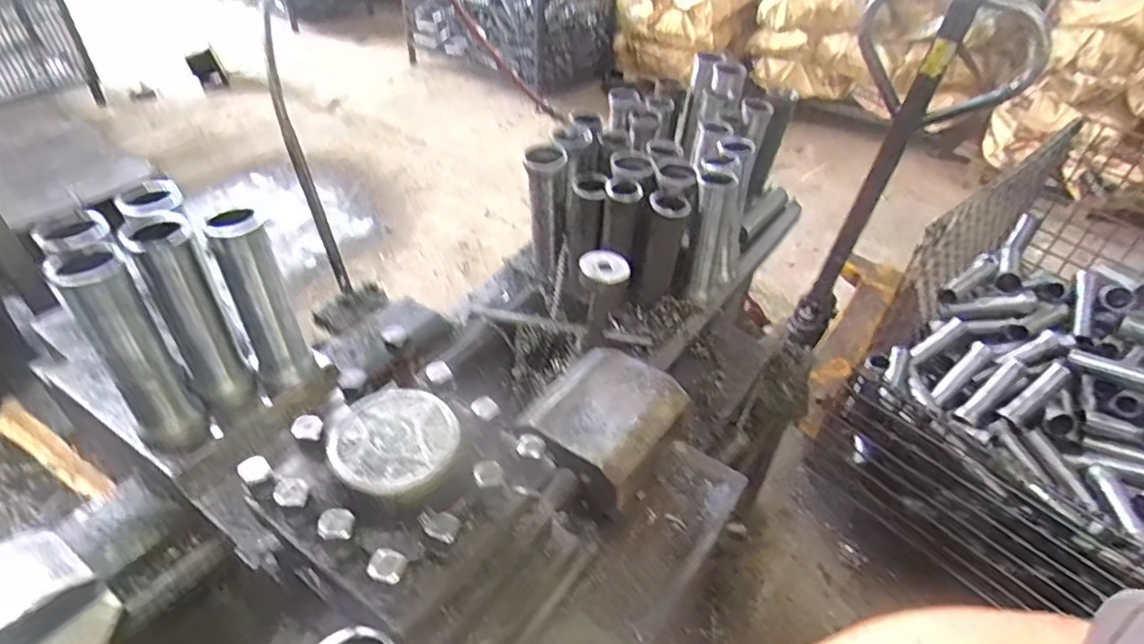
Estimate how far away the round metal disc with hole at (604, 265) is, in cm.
70.5
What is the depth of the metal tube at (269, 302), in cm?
60.9
